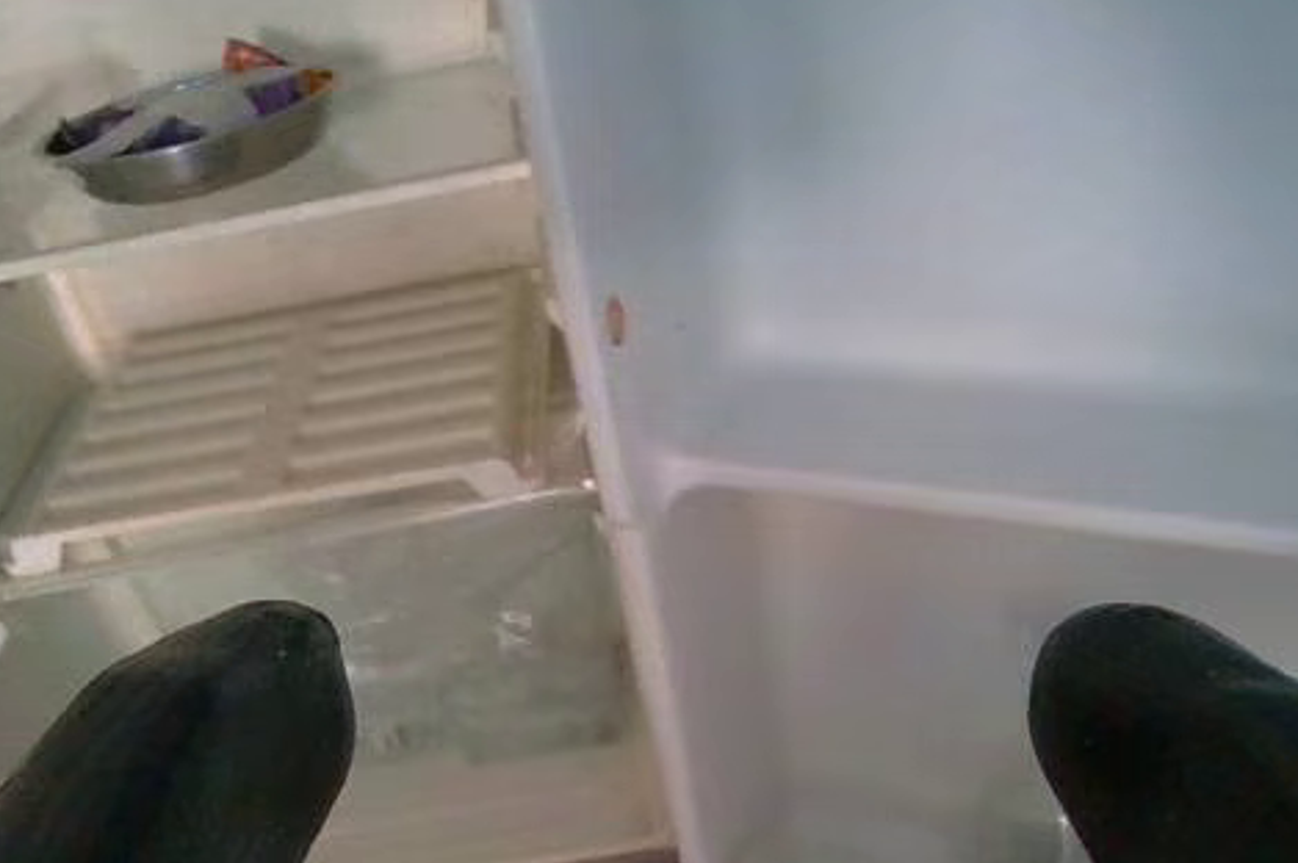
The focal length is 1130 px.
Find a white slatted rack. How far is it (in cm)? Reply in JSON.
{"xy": [222, 421], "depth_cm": 66.5}
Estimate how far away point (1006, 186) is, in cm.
31.2
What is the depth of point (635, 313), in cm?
33.8
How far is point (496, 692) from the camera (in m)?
0.735
